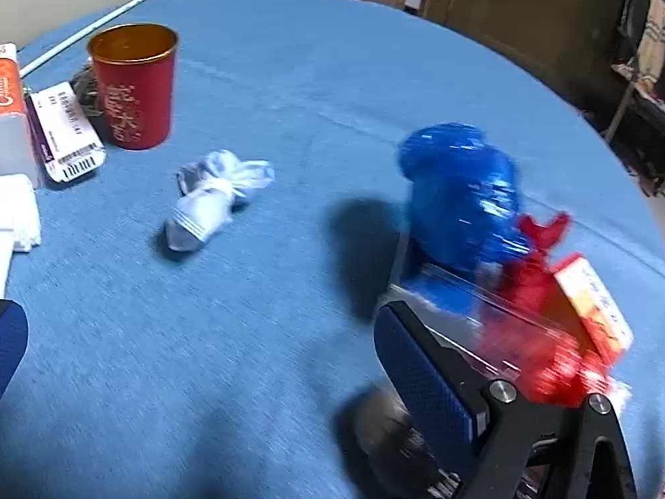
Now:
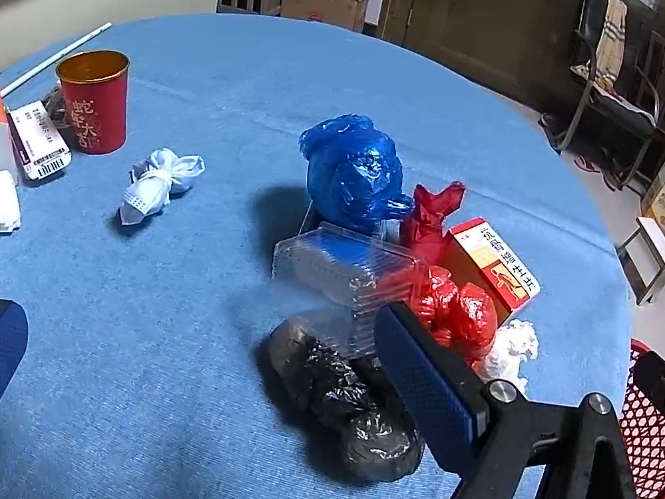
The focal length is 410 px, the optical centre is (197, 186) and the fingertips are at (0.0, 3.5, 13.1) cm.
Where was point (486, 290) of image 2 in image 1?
[585, 342]
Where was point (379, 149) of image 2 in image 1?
[504, 177]
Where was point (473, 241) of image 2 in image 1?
[574, 283]
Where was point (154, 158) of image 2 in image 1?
[211, 162]
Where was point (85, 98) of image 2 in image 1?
[123, 82]
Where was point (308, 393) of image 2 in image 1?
[405, 483]
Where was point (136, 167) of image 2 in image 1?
[185, 171]
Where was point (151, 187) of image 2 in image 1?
[210, 205]
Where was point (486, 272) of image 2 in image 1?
[585, 321]
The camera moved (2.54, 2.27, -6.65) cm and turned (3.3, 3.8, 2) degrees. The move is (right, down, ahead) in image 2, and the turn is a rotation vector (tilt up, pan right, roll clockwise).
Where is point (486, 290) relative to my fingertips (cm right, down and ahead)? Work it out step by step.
Match in image 1: (585, 342)
Lens distortion: too large to triangulate
Estimated depth ≈ 22.4 cm
Right of the camera ≈ 20.0 cm
Down from the camera ≈ 7.1 cm
From the fingertips = (right, down, depth) − fingertips = (20.0, 7.1, 22.4) − (0.0, 3.5, 13.1) = (20.0, 3.6, 9.3) cm
Would closing now pinch that exact spot? no
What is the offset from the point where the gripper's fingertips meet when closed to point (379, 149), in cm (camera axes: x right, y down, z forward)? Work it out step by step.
Match in image 1: (504, 177)
Lens distortion: too large to triangulate
Estimated depth ≈ 23.6 cm
Right of the camera ≈ 11.3 cm
Down from the camera ≈ -2.3 cm
From the fingertips = (right, down, depth) − fingertips = (11.3, -2.3, 23.6) − (0.0, 3.5, 13.1) = (11.3, -5.8, 10.5) cm
Would closing now pinch that exact spot? no
